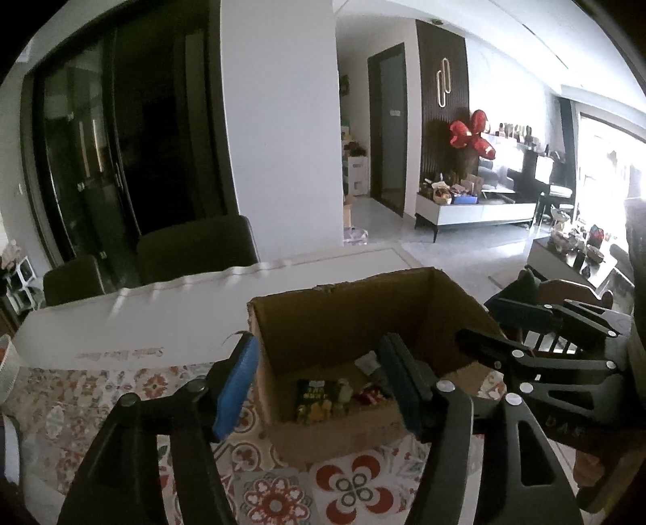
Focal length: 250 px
At what distance from the camera does the patterned mat located at 355,485 appear? In m, please.
Answer: 0.20
Tell me the distance from the viewpoint to point 462,110. In m, please.
Answer: 1.85
How long would a straight line from point 373,97 to point 368,110 be? In m, please.
Answer: 0.23
